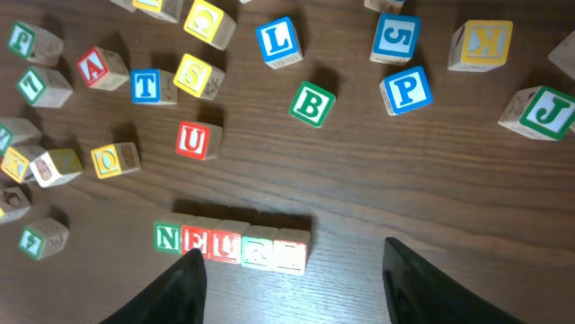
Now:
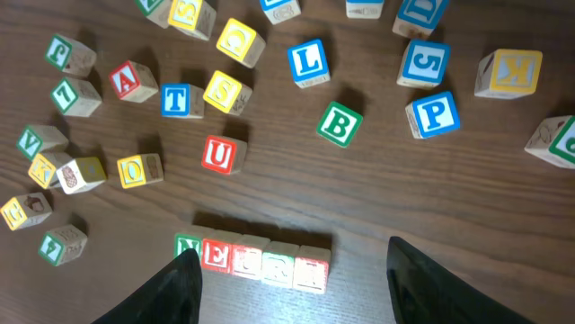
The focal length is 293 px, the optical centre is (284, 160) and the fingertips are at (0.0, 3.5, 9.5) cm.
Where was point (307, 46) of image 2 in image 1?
[276, 24]
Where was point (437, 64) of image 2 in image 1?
[407, 38]
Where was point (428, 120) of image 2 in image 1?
[401, 96]
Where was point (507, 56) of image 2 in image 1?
[477, 27]
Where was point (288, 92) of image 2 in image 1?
[261, 73]
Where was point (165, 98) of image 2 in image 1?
[135, 84]
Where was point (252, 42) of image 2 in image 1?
[220, 23]
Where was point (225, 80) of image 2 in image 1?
[195, 63]
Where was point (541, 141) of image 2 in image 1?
[513, 113]
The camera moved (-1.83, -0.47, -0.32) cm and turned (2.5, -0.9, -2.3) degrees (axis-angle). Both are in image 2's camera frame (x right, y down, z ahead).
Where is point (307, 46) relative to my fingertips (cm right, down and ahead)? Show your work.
Same point in image 1: (276, 24)
Lens distortion: small
Without the rotation = (276, 24) rotated by (-2.5, 0.9, 2.3) degrees = (286, 39)
Disparity in x = 286 - 307 = -21 px
Pixels from centre = 286 - 284 = 2 px
Depth = (focal length * move right - pixels from centre * move ahead) / disparity = (293 * (-1.83) - 2 * (-0.32)) / (-21) = (-536.19 - (-0.64)) / (-21) = -535.55 / (-21) = 25.5 cm
Right of the camera = (x - centre x) * depth / focal length = (307 - 284) * 25.5 / 293 = 2.0 cm
Down from the camera = (y - centre y) * depth / focal length = (46 - 160) * 25.5 / 293 = -9.9 cm
Offset = (right, down, depth) - fingertips = (2.0, -9.9, 25.5) - (0.0, 3.5, 9.5) = (2.0, -13.4, 16.0) cm
Between the fingers? no
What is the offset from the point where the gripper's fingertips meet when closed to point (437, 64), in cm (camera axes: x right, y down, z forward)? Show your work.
Same point in image 1: (407, 38)
Lens distortion: small
Without the rotation = (407, 38) rotated by (-2.5, 0.9, 2.3) degrees = (415, 57)
Disparity in x = 415 - 437 = -22 px
Pixels from centre = 415 - 284 = 131 px
Depth = (focal length * move right - pixels from centre * move ahead) / disparity = (293 * (-1.83) - 131 * (-0.32)) / (-22) = (-536.19 - (-41.92)) / (-22) = -494.27 / (-22) = 22.5 cm
Right of the camera = (x - centre x) * depth / focal length = (437 - 284) * 22.5 / 293 = 11.7 cm
Down from the camera = (y - centre y) * depth / focal length = (64 - 160) * 22.5 / 293 = -7.4 cm
Offset = (right, down, depth) - fingertips = (11.7, -7.4, 22.5) - (0.0, 3.5, 9.5) = (11.7, -10.9, 13.0) cm
Between the fingers? no
